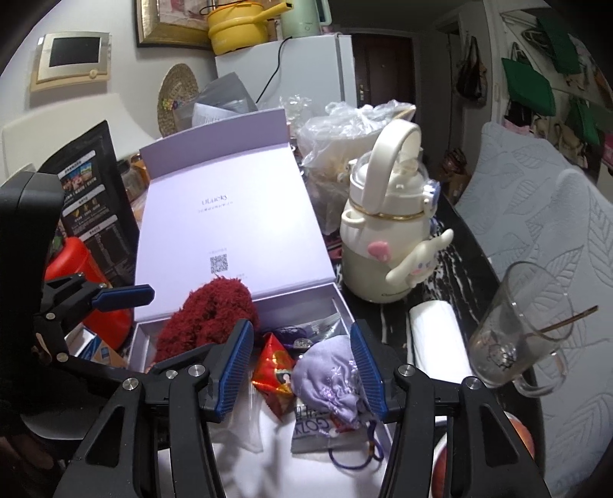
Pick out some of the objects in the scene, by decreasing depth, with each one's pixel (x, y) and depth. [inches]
1. white plastic bag: [328, 144]; 10.6 in
2. lavender gift box: [228, 197]; 10.6 in
3. white water bottle: [389, 248]; 7.8 in
4. dark red fuzzy item: [210, 313]; 6.7 in
5. red snack packet: [271, 376]; 6.7 in
6. lavender drawstring pouch: [330, 411]; 4.9 in

